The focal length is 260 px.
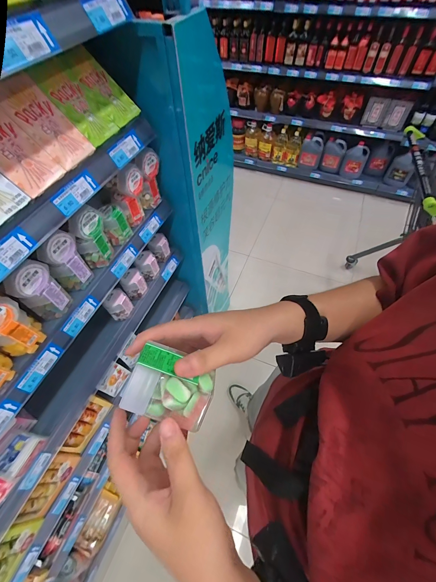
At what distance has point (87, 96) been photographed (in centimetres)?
50.8

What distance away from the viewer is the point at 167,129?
63.0 centimetres

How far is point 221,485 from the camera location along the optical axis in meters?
1.29

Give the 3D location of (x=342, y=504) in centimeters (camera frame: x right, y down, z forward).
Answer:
(12.5, 21.4, 25.6)

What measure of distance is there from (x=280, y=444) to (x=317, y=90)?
8.818 feet

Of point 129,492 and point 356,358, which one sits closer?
point 129,492

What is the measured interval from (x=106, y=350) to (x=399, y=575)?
33.00 inches

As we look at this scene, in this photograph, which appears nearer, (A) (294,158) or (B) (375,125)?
(B) (375,125)

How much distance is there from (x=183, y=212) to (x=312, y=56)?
6.981 feet

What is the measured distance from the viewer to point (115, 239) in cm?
67.1

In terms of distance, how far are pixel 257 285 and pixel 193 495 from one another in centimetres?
191.9

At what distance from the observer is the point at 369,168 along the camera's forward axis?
2.32 meters

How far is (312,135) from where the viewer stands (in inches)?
92.32

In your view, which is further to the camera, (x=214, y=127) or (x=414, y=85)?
(x=414, y=85)

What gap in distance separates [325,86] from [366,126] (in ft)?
1.57

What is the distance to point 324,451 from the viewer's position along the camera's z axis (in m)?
0.28

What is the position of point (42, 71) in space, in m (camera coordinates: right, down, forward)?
(-0.308, -0.385, 0.449)

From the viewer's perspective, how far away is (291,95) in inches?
90.31

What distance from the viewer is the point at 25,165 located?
420mm

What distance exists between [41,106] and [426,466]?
2.307ft

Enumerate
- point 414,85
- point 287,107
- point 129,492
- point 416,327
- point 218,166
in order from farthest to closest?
1. point 287,107
2. point 414,85
3. point 218,166
4. point 416,327
5. point 129,492

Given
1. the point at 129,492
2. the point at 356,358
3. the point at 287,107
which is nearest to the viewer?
the point at 129,492

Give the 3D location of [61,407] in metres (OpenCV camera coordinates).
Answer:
(-0.456, 0.338, 0.745)
